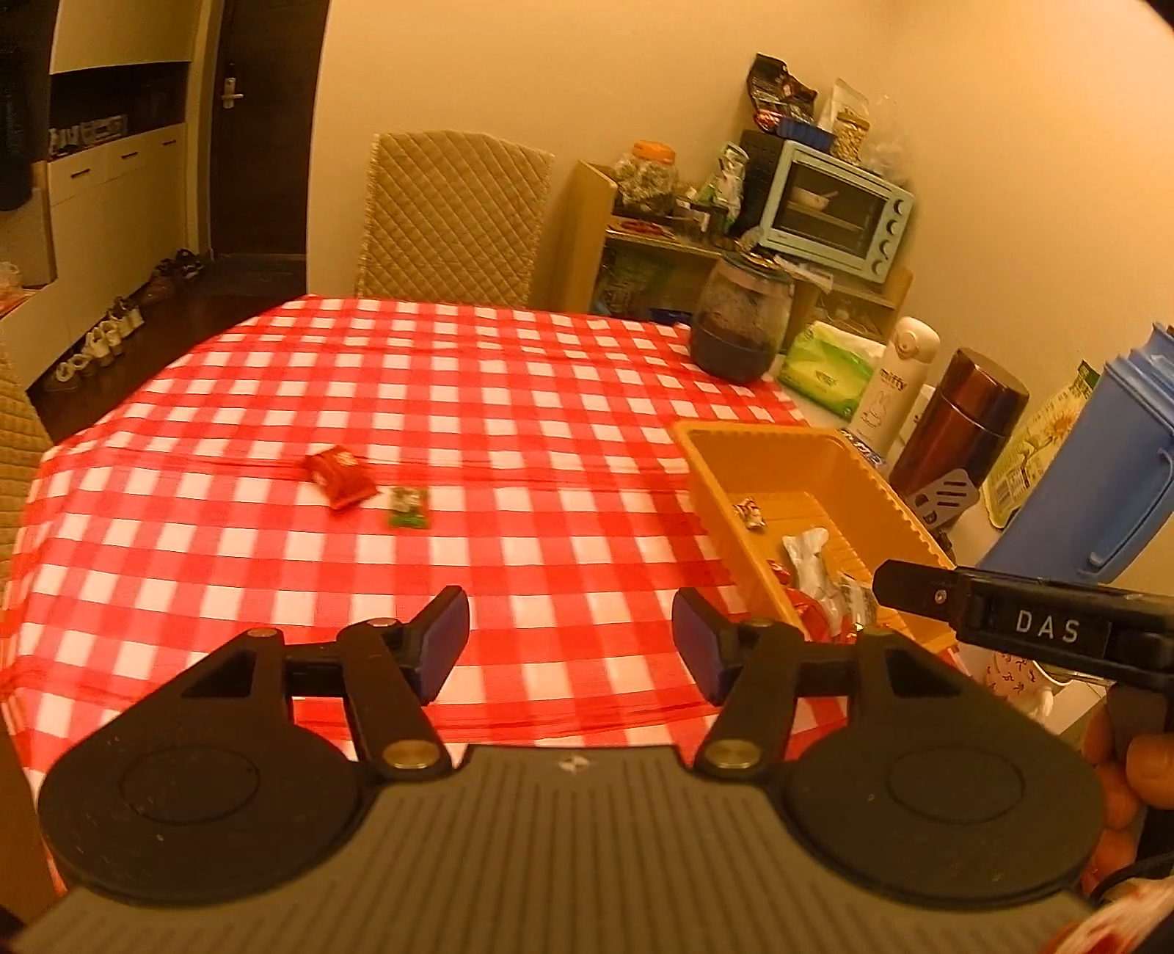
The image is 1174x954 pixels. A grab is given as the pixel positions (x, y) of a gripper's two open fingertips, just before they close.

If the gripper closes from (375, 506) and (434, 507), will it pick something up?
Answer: Yes

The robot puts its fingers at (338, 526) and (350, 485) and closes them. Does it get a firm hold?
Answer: No

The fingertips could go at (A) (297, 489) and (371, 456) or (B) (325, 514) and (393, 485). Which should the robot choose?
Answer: A

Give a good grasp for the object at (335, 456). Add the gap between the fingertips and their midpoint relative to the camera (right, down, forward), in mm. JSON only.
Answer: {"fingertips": [[307, 490], [371, 462]], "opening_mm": 63, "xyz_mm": [-190, 10, 421]}

